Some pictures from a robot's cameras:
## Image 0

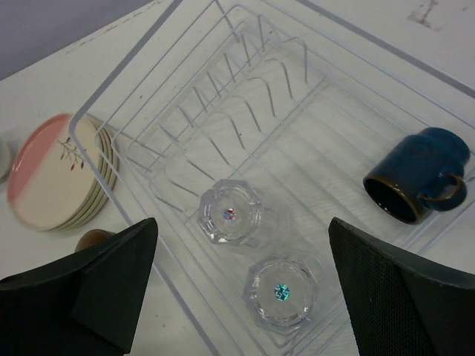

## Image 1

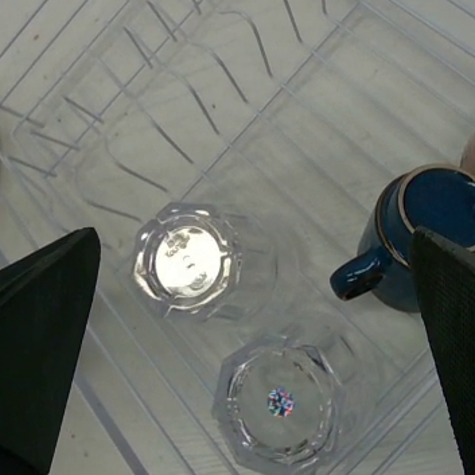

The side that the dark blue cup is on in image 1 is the right.
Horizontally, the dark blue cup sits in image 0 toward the right.
